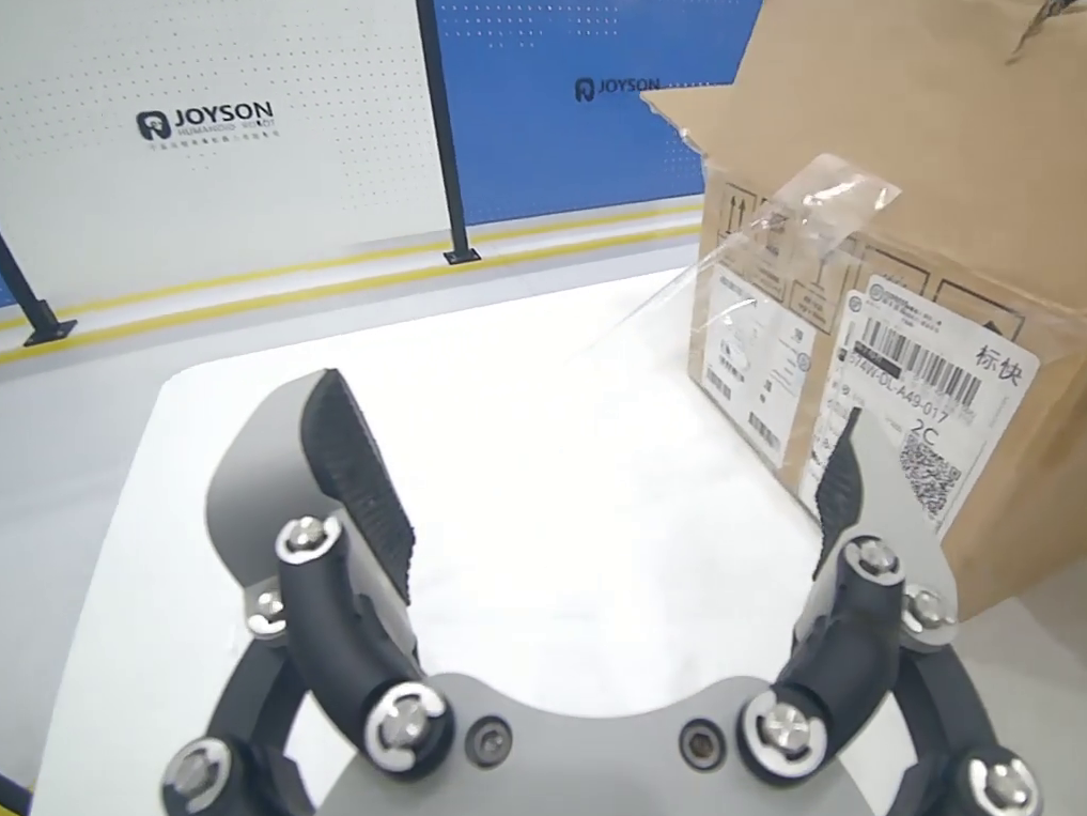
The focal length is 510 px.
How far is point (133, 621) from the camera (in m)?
0.235
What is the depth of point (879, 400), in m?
0.221
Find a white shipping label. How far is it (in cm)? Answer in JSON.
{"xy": [944, 383], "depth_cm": 19.0}
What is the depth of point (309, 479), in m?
0.080
